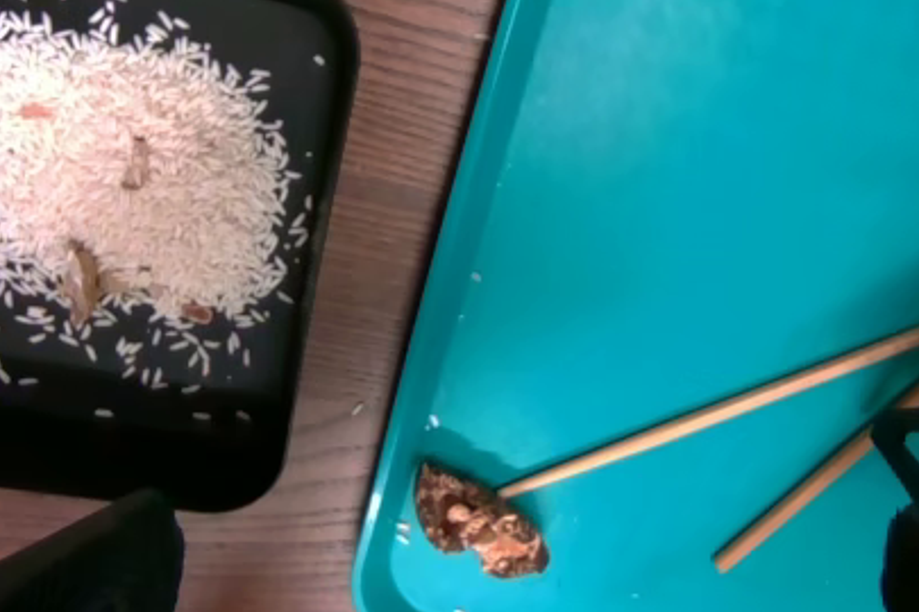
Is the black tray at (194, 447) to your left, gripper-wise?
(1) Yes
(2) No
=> 1
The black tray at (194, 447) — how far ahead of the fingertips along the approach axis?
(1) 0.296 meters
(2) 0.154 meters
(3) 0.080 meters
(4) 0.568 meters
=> 2
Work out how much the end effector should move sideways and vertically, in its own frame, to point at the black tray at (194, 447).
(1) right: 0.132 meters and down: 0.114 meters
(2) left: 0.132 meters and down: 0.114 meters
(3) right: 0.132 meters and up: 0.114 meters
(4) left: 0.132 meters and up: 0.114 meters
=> 2
